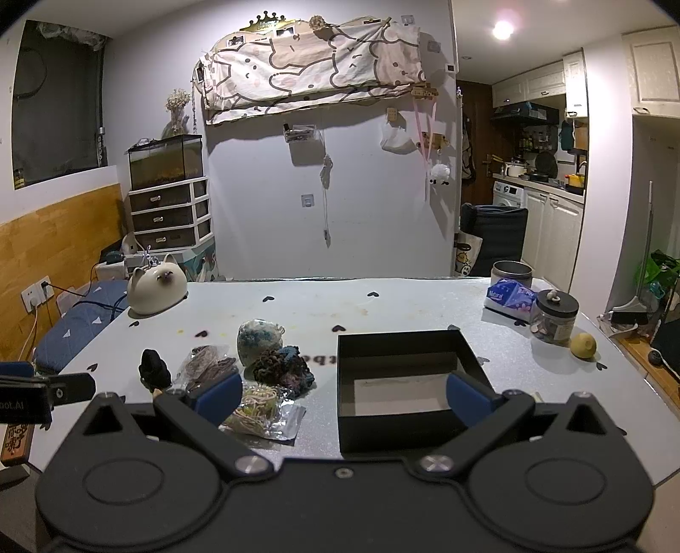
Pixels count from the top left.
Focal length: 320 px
Q: Camera-to-point (x=514, y=115) range? A rough figure will do. Don't use digits.
A: Two hundred forty-five centimetres.
Q: Between point (x=580, y=111) and point (x=208, y=115), how far is it? A rough figure will do. Don't use digits.
A: Two hundred thirty centimetres.
Q: Can you tell how far point (x=208, y=115) is from the camera? A rough figure will do. Don't use digits.
A: One hundred seventeen centimetres.
Q: How much distance lies between point (x=270, y=387) and point (x=218, y=438), point to point? A rough figure will do. Don't use digits.
A: Forty centimetres.
Q: How far does point (x=580, y=111) lie from the point of view of this shot? A rough figure will do. Don't use digits.
A: One hundred forty-five centimetres.
Q: Next: point (x=358, y=365) or point (x=286, y=503), which is closer to the camera?
A: Point (x=286, y=503).
Q: what is distance of point (x=218, y=438) to the camera
A rough figure will do. Don't use digits.
A: Six centimetres.
Q: What's the z-distance of point (x=270, y=387) from the camera? A rough figure will do. Don't use digits.
A: Forty-four centimetres.
